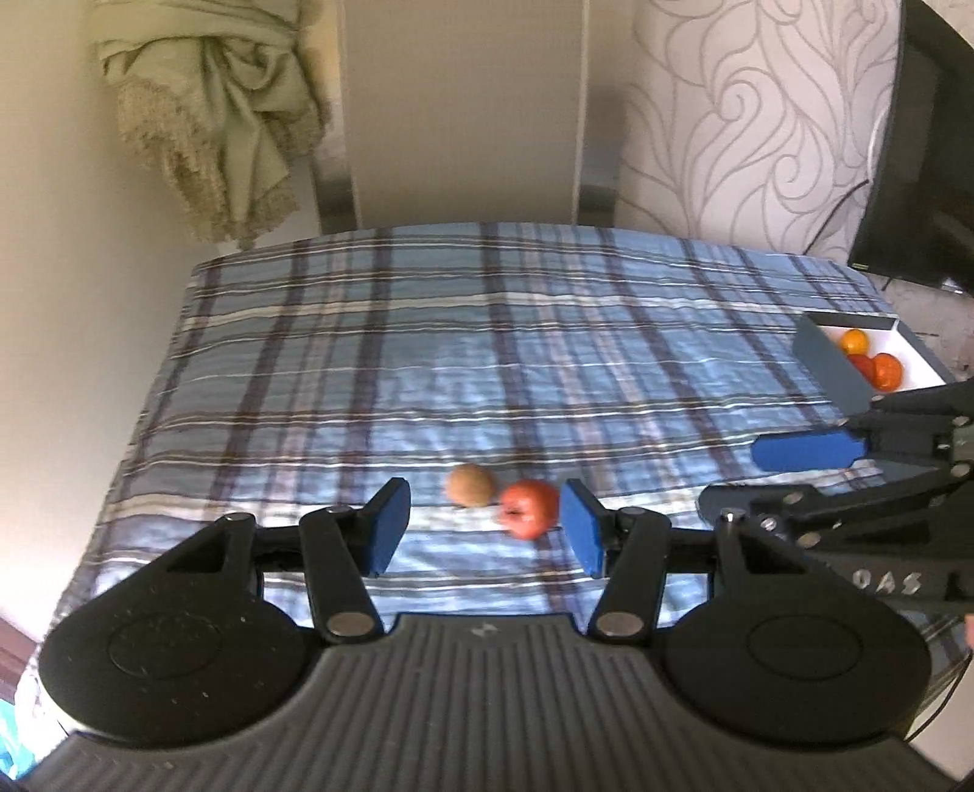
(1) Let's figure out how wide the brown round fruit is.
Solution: 0.027 m
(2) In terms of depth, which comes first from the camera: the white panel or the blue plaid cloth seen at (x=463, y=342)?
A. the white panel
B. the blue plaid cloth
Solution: B
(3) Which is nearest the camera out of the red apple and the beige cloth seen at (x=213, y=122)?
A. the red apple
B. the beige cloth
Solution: A
